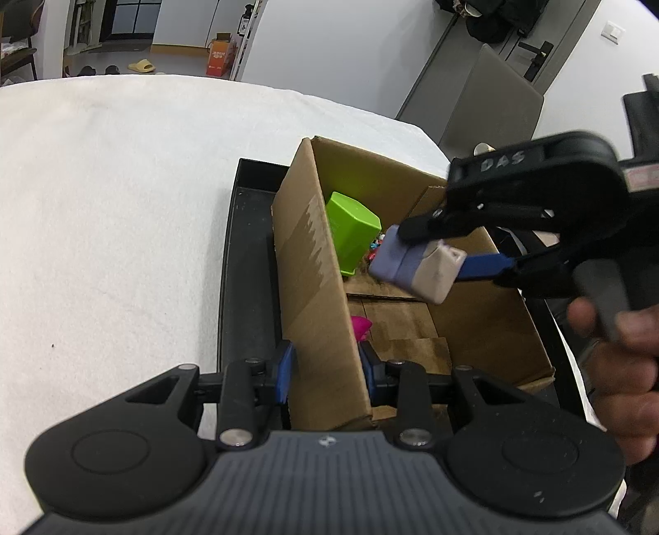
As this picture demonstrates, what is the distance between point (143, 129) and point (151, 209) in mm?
179

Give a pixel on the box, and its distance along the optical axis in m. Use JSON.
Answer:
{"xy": [317, 296], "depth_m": 0.149}

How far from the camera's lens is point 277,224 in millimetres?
231

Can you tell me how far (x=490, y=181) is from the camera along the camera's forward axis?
0.116m

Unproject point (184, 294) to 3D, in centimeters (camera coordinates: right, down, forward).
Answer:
(-10.9, 1.3, 21.5)

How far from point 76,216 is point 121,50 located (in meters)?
2.819

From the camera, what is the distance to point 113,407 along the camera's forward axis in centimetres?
6.0

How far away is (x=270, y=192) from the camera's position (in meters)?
0.323

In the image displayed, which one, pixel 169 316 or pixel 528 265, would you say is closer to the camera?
pixel 528 265

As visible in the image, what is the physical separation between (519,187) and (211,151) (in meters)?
0.353

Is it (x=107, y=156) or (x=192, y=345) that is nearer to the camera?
(x=192, y=345)

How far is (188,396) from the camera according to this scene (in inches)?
3.16

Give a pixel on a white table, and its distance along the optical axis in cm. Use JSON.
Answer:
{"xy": [103, 206], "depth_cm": 23.2}

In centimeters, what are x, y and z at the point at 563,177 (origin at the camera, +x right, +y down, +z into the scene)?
(9.4, -4.0, 9.2)

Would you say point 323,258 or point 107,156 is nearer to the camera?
point 323,258

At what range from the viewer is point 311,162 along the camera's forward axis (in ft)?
0.610

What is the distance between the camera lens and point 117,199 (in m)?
0.244

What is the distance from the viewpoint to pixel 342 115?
1.950ft

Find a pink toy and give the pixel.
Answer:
(361, 326)

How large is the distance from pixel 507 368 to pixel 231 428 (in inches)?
8.03
